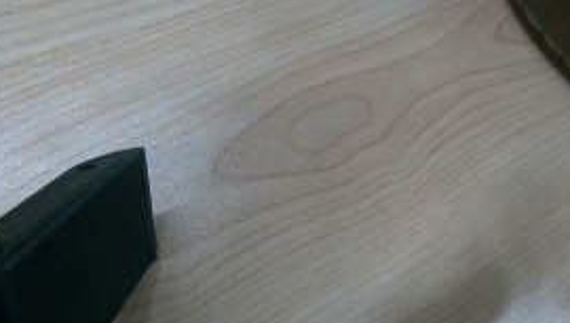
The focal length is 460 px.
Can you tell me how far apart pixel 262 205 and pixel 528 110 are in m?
0.083

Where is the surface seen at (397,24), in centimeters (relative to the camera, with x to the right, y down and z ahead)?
(3.4, -4.1, 13.4)

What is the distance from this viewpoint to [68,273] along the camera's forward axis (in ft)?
0.213

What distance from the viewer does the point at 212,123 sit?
0.114m

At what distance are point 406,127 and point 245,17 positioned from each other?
0.176ft

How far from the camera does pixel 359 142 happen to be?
4.57 inches

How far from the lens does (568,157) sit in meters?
0.122

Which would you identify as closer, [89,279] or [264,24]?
[89,279]

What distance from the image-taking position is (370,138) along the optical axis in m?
0.117

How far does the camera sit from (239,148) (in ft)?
0.367

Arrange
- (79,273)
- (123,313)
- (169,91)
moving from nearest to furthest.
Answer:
(79,273)
(123,313)
(169,91)

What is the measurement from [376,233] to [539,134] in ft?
0.194

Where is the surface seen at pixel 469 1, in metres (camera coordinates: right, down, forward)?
(0.060, -0.052, 0.142)

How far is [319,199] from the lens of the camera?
109mm

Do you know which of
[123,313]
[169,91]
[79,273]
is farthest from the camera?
[169,91]

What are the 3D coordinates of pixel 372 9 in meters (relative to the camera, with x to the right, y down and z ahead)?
(0.027, -0.046, 0.136)

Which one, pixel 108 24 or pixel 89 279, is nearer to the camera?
pixel 89 279

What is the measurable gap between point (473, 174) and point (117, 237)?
0.086 metres

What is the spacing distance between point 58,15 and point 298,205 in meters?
0.078

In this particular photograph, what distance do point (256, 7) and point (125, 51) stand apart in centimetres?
3.7

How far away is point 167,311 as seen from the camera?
9.6cm

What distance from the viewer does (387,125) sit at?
0.391 feet

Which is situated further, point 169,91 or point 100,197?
point 169,91
